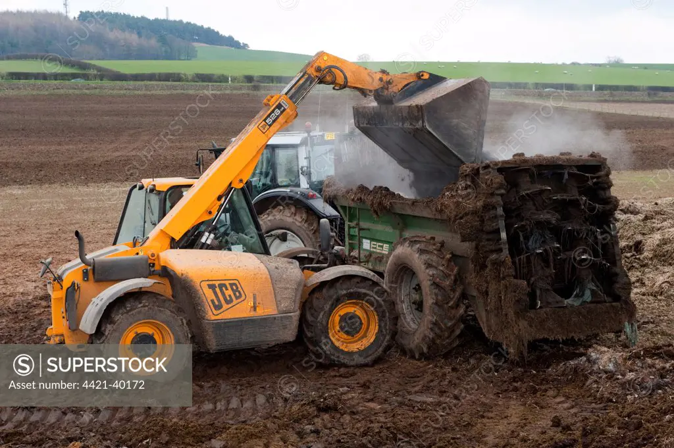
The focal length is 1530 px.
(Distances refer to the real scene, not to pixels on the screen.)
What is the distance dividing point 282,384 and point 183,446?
2813mm

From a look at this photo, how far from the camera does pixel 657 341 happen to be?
1495 centimetres

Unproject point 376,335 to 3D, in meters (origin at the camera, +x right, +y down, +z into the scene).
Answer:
(0.37, 1.03, 14.22)

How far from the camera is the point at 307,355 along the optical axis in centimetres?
1475

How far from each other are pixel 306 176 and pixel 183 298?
9918 mm

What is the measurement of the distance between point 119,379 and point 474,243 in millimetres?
3329

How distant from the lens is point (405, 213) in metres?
16.1

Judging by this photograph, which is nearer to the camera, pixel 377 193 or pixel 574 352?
pixel 574 352

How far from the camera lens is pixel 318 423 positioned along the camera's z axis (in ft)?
37.4

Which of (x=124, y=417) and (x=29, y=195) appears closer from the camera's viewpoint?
(x=124, y=417)

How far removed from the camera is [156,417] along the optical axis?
1156 centimetres

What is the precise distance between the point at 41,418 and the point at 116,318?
1072 mm

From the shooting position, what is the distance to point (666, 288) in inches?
706

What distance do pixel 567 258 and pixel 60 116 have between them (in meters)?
58.0

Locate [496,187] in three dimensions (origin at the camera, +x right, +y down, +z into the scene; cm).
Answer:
(138, -31, 1328)

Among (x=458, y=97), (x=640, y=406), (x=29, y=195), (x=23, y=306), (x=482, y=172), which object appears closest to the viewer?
(x=640, y=406)

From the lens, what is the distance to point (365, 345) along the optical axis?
14.2 m

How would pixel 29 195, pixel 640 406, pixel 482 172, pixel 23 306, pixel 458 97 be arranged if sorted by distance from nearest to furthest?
1. pixel 640 406
2. pixel 482 172
3. pixel 458 97
4. pixel 23 306
5. pixel 29 195

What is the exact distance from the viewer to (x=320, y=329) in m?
13.9

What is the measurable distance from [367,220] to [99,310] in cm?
642

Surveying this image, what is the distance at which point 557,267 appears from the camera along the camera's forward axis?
551 inches

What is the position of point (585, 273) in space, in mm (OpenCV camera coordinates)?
(2267, 456, 13992)

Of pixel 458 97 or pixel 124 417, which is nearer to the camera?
pixel 124 417
